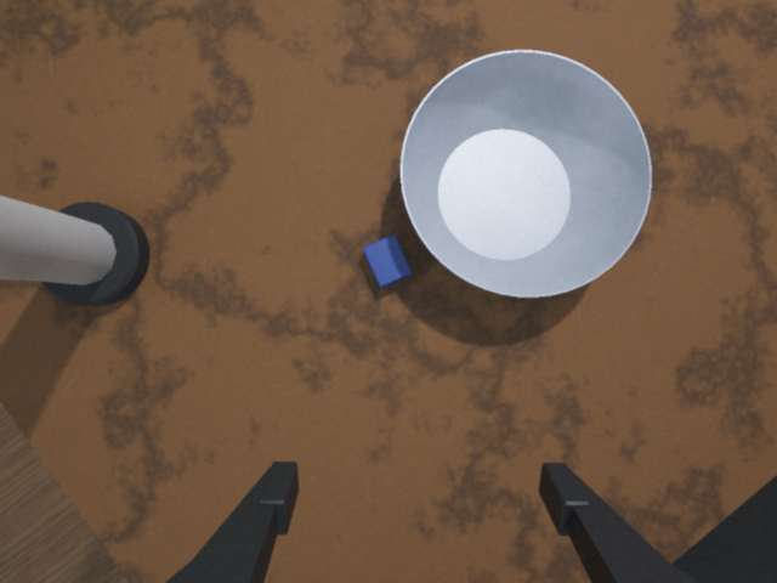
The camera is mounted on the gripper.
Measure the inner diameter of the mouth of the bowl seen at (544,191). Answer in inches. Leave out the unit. 8
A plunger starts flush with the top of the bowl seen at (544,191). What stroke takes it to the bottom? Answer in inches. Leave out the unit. 2
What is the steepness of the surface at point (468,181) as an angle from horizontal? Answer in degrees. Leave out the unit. 0
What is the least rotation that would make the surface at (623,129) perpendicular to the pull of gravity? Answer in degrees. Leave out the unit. 72
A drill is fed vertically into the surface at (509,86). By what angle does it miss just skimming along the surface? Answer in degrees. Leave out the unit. 33
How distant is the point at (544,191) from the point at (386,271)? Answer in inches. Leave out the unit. 6
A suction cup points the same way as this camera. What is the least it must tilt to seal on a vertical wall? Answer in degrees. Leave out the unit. 86
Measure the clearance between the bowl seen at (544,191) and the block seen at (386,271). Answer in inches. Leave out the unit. 1
